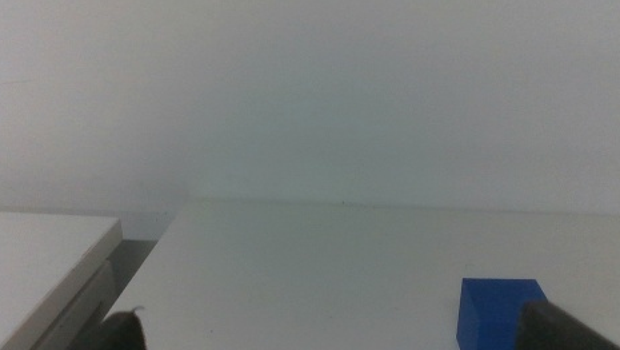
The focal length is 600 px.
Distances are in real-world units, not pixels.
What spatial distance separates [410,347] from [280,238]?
0.641 ft

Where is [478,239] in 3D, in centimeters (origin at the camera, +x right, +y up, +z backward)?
(16.1, -6.2, -57.8)

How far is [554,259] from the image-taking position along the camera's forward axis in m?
0.54

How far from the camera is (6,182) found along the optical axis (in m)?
0.68

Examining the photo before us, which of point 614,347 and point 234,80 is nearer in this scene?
point 614,347

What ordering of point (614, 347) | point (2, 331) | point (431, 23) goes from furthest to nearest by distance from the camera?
point (431, 23), point (2, 331), point (614, 347)

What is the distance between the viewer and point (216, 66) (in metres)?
0.61

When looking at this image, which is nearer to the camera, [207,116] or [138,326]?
[138,326]

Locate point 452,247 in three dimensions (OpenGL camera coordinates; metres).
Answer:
(0.134, -0.068, -0.565)

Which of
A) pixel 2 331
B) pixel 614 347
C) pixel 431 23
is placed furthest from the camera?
pixel 431 23

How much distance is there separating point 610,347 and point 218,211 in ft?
1.85

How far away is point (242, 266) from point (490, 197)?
0.908 feet

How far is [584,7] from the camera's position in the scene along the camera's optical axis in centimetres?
56.1

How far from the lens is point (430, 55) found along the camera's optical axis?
0.59 metres

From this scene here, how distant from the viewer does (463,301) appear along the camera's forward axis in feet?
1.37

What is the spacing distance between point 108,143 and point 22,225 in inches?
4.70

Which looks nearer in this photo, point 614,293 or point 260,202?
point 614,293

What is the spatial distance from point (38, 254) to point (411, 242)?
0.34m

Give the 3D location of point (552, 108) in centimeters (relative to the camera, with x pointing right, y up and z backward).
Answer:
(23.8, 6.5, -59.7)

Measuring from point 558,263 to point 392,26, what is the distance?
26.6 centimetres

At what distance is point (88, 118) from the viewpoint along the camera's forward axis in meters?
0.64

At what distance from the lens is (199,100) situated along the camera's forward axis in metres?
0.62

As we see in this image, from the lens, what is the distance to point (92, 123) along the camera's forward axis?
2.109 ft
